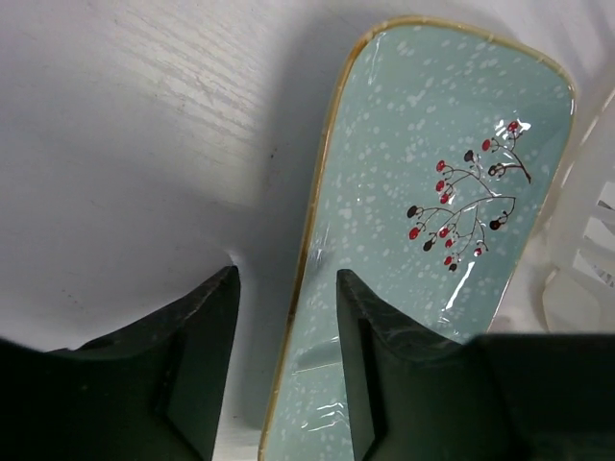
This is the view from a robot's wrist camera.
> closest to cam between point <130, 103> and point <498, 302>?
Point <130, 103>
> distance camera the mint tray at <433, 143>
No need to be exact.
16 centimeters
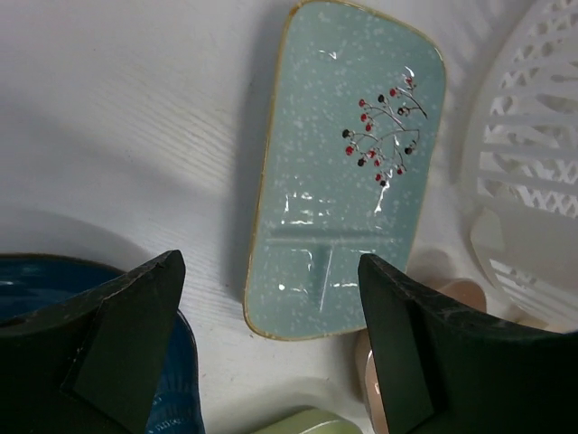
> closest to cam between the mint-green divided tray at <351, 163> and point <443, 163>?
The mint-green divided tray at <351, 163>
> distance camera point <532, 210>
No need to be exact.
25 centimeters
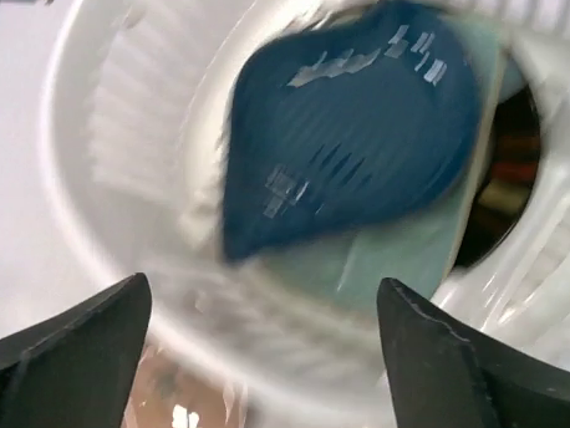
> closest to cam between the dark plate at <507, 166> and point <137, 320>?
Point <137, 320>
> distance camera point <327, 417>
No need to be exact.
20 centimeters
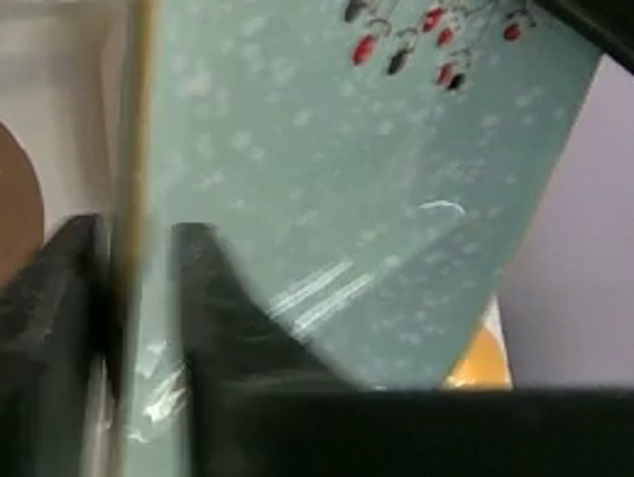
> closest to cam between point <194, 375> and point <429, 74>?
Point <194, 375>
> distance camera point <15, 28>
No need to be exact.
43 centimeters
